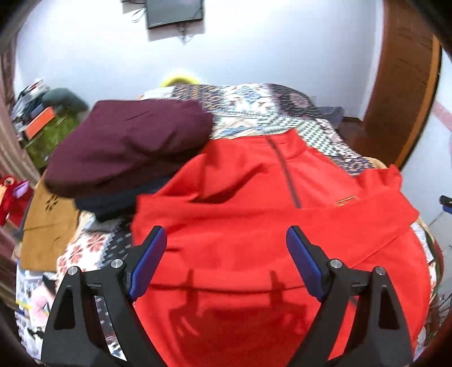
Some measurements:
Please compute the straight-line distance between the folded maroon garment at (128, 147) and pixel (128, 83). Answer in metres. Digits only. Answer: 1.324
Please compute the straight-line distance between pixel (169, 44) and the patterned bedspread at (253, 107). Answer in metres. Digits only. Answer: 0.974
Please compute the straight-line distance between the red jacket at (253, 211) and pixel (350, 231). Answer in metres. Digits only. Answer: 0.180
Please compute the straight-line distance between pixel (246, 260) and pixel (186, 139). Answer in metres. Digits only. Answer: 0.176
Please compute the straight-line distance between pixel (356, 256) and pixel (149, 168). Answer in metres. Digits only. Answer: 0.331
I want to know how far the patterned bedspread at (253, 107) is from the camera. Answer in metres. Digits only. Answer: 0.569
